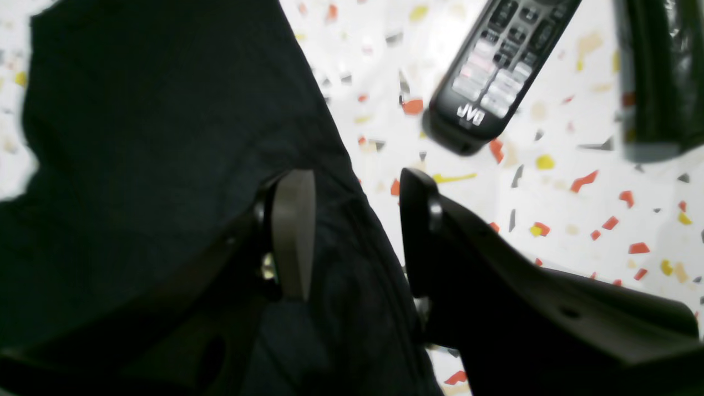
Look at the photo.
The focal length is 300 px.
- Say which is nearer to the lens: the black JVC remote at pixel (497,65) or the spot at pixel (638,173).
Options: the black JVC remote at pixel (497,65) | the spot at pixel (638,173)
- the black JVC remote at pixel (497,65)
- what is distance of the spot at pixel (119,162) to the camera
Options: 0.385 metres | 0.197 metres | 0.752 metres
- 0.197 metres
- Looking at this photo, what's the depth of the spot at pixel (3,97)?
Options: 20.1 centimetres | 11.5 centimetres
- 20.1 centimetres
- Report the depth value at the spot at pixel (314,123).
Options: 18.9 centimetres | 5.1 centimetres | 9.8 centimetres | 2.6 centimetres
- 18.9 centimetres
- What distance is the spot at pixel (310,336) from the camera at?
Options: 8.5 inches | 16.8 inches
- 8.5 inches
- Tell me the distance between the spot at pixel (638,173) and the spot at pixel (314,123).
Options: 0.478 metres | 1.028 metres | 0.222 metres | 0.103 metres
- 0.222 metres
